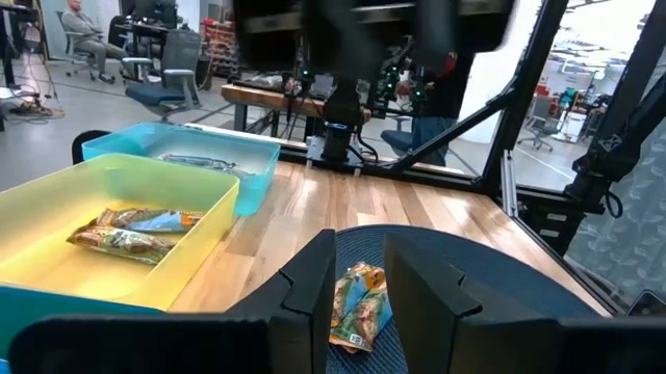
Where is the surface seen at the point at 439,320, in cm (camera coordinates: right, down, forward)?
(2.0, 2.5, 6.4)

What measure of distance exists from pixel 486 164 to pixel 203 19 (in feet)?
15.37

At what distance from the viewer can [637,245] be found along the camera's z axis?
2.42 metres

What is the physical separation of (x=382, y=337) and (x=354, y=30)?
27.6cm

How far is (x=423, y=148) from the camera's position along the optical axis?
779mm

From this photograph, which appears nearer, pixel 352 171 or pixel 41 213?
pixel 41 213

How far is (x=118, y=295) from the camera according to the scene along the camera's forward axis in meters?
0.32

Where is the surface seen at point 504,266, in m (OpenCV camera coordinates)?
(0.252, 0.115, 0.499)

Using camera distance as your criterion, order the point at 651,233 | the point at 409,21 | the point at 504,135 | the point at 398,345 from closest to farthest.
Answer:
the point at 409,21, the point at 398,345, the point at 504,135, the point at 651,233

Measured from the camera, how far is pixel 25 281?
1.048 feet

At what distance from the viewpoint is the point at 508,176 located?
76.2 centimetres

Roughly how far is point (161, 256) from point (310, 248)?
0.34m

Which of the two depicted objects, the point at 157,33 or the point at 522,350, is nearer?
the point at 522,350

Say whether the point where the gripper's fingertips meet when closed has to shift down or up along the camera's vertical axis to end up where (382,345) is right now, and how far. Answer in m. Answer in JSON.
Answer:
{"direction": "down", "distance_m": 0.130}

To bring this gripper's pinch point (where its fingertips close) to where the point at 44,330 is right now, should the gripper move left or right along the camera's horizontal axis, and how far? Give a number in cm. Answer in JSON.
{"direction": "left", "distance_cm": 4.0}

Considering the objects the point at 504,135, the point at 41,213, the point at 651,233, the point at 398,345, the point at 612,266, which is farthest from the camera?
the point at 612,266

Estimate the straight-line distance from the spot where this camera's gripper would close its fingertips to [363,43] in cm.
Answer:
14.4

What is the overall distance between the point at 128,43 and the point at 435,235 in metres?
5.17

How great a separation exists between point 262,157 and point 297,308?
65.2 cm

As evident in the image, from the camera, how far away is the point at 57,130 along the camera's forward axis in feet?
11.27

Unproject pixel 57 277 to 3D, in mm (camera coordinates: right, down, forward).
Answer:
(-276, 88, 332)

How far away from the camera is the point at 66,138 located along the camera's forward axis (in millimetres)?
3275

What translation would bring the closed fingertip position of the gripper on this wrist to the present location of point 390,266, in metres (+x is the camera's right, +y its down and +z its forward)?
(0.005, 0.002, -0.015)

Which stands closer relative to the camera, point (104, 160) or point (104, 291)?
point (104, 291)

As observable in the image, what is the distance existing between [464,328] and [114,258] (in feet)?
1.37

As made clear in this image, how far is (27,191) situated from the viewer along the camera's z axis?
1.127ft

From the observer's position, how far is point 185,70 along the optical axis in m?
3.79
